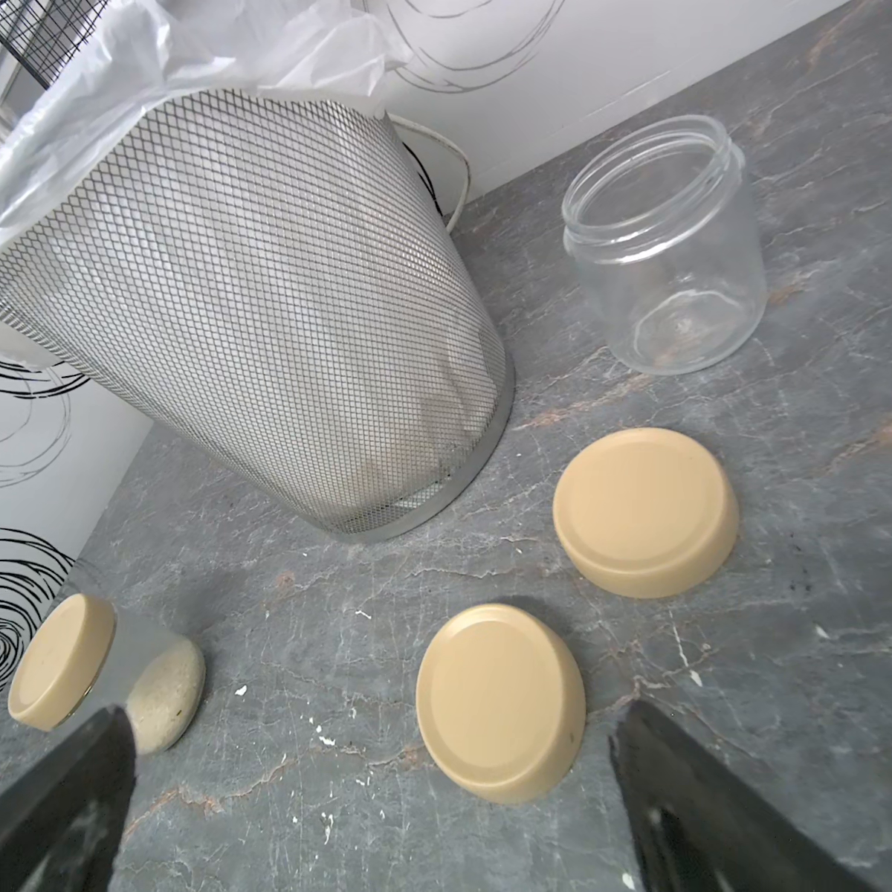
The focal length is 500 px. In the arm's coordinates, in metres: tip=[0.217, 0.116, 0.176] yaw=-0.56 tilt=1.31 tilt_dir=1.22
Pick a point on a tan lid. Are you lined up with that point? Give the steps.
Tan lid: at (498, 682)
Where the gripper would land, going straight down: (648, 853)
Error right in the image ~ -0.043 m
Error up in the image ~ 0.063 m
Image right, in the arm's axes = (cos(yaw), sin(yaw)) = (cos(-0.56), sin(-0.56)) = (0.847, -0.531)
Image up, in the arm's axes = (-sin(yaw), cos(yaw)) = (0.531, 0.847)
Move = error right * image right + error up * image up = -0.043 * (0.847, -0.531) + 0.063 * (0.531, 0.847) = (-0.003, 0.076) m
New position = tip + move = (0.217, 0.116) + (-0.003, 0.076) = (0.214, 0.192) m
Distance to move = sqrt((-0.003)**2 + 0.076**2) = 0.076 m
Lined up (within 0.02 m)? 0.076 >= 0.02, so no
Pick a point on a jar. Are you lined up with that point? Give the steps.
Jar: at (661, 227)
Where the gripper would land, going straight down: (648, 853)
Error right in the image ~ 0.105 m
Error up in the image ~ 0.197 m
Image right, in the arm's axes = (cos(yaw), sin(yaw)) = (cos(-0.56), sin(-0.56)) = (0.847, -0.531)
Image up, in the arm's axes = (-sin(yaw), cos(yaw)) = (0.531, 0.847)
Move = error right * image right + error up * image up = 0.105 * (0.847, -0.531) + 0.197 * (0.531, 0.847) = (0.194, 0.111) m
New position = tip + move = (0.217, 0.116) + (0.194, 0.111) = (0.411, 0.227) m
Distance to move = sqrt(0.194**2 + 0.111**2) = 0.224 m
Lined up (within 0.02 m)? 0.224 >= 0.02, so no
